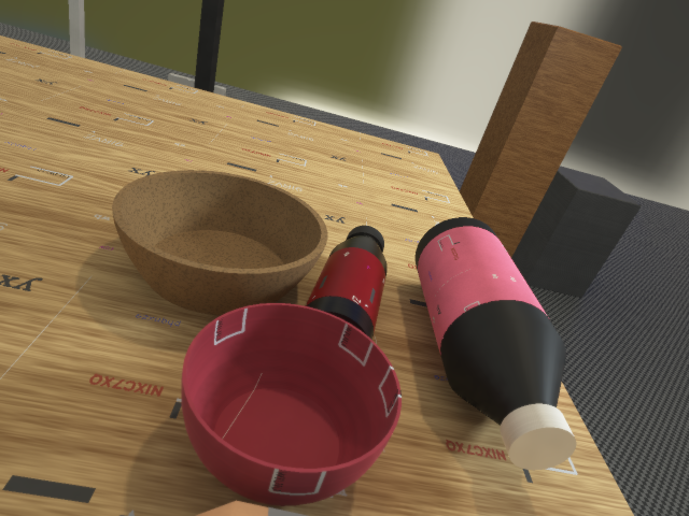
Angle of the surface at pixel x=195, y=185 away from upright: 15 degrees
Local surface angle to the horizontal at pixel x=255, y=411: 0 degrees
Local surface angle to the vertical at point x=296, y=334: 11 degrees
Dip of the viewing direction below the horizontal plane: 30 degrees
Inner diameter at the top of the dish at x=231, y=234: 0.12 m
